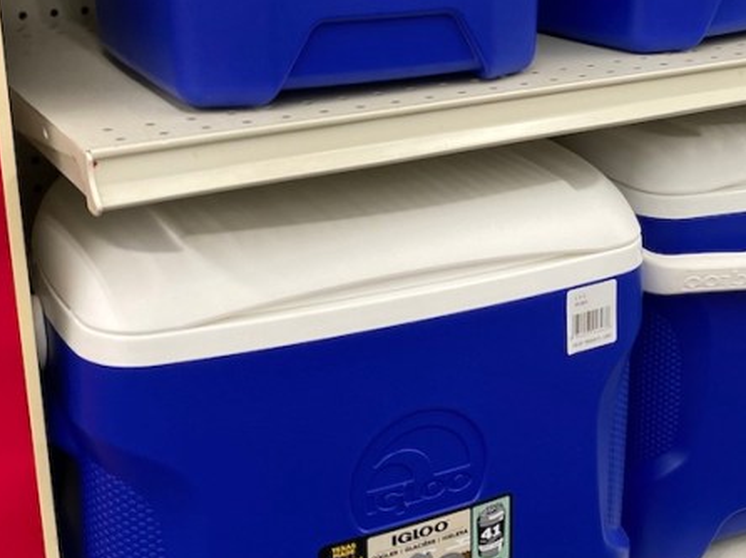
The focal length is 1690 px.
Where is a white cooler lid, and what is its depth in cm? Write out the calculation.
Location: (325, 251)
Opposite edges: (42, 293), (633, 216)
Size in pixels = √((633 - 42)² + (293 - 216)²) = 596 px
Real size ≈ 45.5 cm
Distance from the camera = focal length · real size / size in pixels = 1690 · 45.5 / 596 = 129.0 cm
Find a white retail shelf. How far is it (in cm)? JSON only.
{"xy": [452, 112], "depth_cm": 127.9}
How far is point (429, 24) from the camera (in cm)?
130.2
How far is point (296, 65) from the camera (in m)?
1.254
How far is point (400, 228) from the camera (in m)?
1.317
